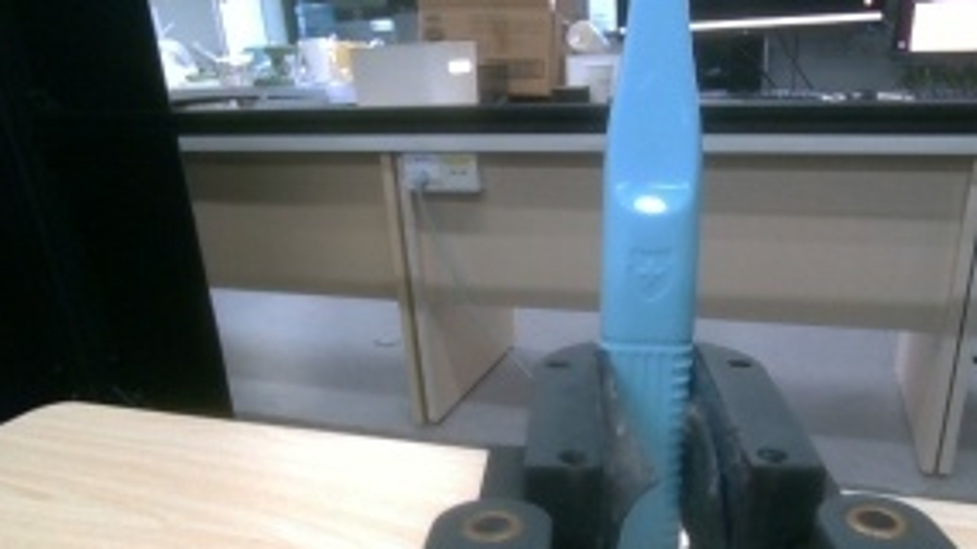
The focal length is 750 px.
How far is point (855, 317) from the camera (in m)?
1.518
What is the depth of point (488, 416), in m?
1.980
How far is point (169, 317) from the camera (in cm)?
133.0
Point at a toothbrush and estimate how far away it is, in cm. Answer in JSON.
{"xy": [653, 128], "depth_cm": 9.1}
